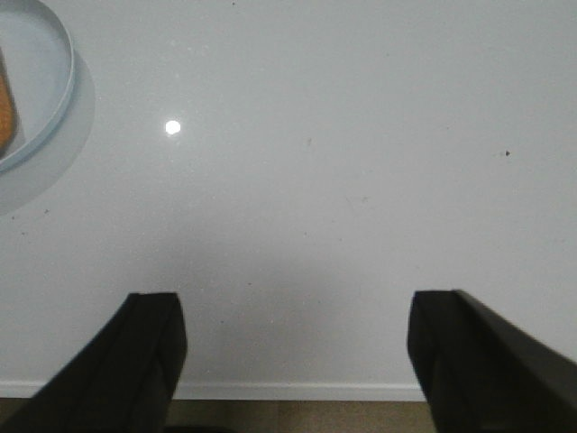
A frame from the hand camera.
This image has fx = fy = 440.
(1) Pixel (224, 69) or pixel (247, 355): which one is farther away from the camera?
Solution: pixel (224, 69)
(2) Okay, pixel (138, 352) versus pixel (494, 244): which one's closer to the camera?
Solution: pixel (138, 352)
(3) I want the one farther from the camera, pixel (240, 306) or pixel (530, 123).
Solution: pixel (530, 123)
